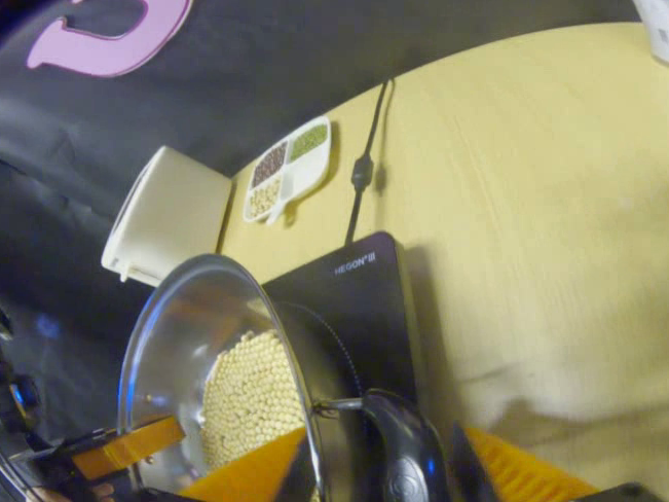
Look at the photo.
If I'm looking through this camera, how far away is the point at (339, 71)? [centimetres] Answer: ~42.2 centimetres
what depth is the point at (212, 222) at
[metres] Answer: ~0.522 metres
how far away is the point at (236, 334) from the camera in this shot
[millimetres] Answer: ~284 millimetres
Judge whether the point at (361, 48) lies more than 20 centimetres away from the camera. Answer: Yep
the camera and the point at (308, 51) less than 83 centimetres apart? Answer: Yep
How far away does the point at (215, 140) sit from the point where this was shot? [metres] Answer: ~0.523 metres
